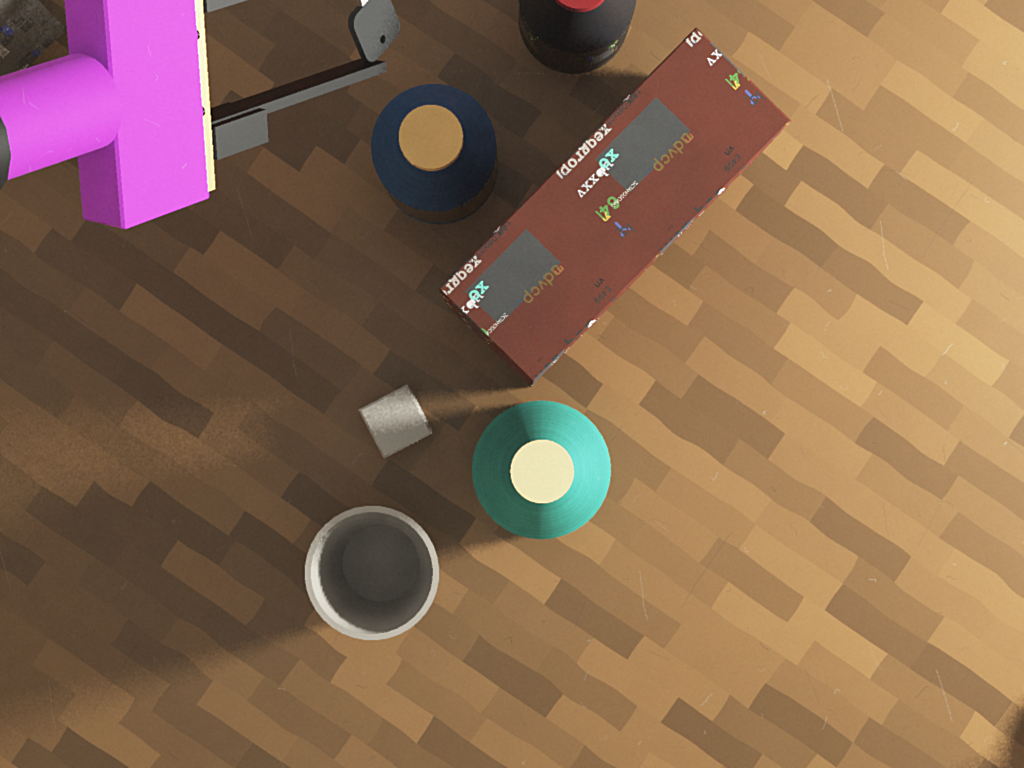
depth of the bottle located at (541, 469) = 1.50 m
the cup est. width = 0.06 m
the block located at (396, 421) physical width = 0.03 m
required jaw opening for the bottle located at (541, 469) = 0.07 m
depth to the box located at (613, 207) = 1.43 m
the box located at (613, 207) grip opening = 0.06 m
the block located at (396, 421) observed depth = 1.62 m
